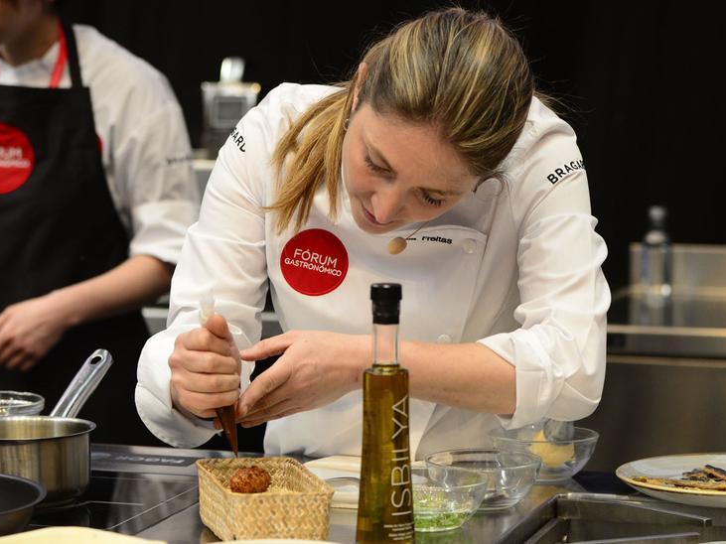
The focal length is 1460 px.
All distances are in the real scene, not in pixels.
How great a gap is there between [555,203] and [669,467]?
13.9 inches

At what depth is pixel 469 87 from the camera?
157cm

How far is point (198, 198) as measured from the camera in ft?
9.94

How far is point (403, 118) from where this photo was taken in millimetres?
1570

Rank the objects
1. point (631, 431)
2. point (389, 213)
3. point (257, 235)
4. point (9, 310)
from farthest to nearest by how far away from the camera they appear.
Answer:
point (631, 431)
point (9, 310)
point (257, 235)
point (389, 213)

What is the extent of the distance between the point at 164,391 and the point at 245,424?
110 mm

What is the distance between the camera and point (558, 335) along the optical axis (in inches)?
67.8

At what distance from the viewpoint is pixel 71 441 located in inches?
63.1

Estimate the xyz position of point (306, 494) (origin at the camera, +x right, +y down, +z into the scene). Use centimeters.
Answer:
(-5, 21, 139)

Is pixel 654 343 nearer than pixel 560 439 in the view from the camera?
No

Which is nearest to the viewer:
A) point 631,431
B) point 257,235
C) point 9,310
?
point 257,235

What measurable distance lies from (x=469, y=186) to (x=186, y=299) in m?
0.42

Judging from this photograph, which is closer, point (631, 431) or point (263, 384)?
point (263, 384)

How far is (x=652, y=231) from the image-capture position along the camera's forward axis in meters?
3.85

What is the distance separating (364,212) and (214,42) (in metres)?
2.45

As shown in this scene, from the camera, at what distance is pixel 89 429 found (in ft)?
5.43

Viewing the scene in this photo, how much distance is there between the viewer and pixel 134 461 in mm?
1881

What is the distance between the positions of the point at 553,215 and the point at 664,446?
1586 millimetres

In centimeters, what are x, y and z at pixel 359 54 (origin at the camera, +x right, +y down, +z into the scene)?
(-1, -58, 387)

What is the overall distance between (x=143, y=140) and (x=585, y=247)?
1280 mm

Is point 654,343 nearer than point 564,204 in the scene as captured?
No

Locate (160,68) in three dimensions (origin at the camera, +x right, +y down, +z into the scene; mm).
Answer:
(-560, -564, 4068)

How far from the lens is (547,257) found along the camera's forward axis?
5.90 ft
